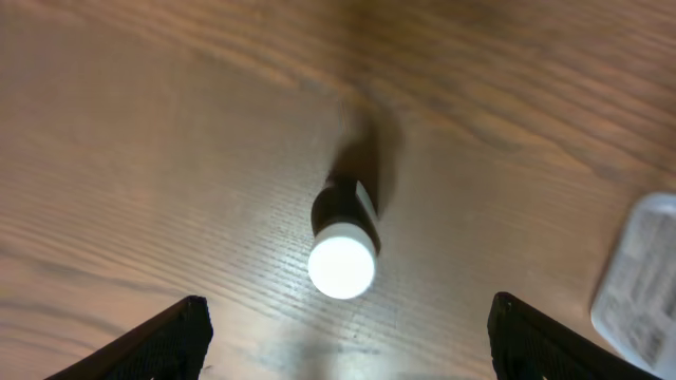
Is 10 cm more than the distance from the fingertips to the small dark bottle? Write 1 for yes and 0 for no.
1
